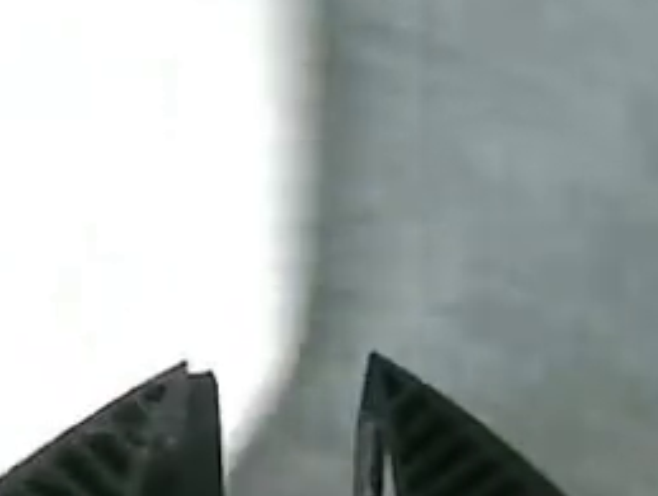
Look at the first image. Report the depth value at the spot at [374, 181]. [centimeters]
The z-distance from the camera to the spot at [374, 181] is 18.9 centimeters.

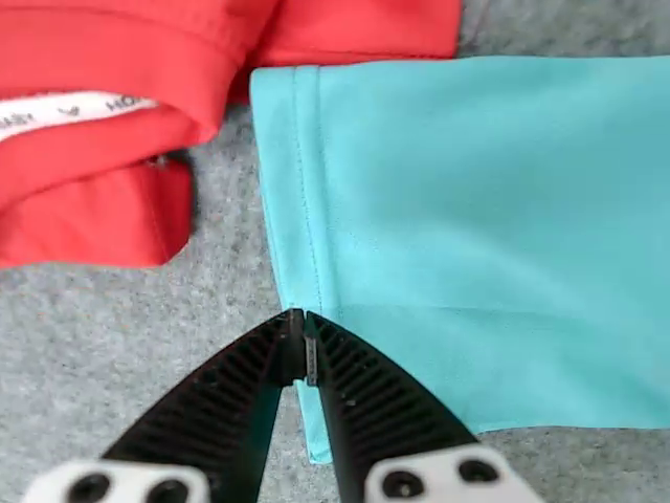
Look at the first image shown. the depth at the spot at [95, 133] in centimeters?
The estimated depth of the spot at [95, 133] from the camera is 18.3 centimeters.

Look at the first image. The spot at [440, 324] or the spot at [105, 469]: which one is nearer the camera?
Looking at the spot at [440, 324] and the spot at [105, 469], what sits nearer the lens is the spot at [105, 469].

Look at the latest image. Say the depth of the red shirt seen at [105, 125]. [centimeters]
Relative to the camera, the red shirt seen at [105, 125] sits at a depth of 13.3 centimeters.

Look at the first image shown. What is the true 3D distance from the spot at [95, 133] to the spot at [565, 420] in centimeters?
distance from the spot at [95, 133] to the spot at [565, 420] is roughly 9.8 centimeters

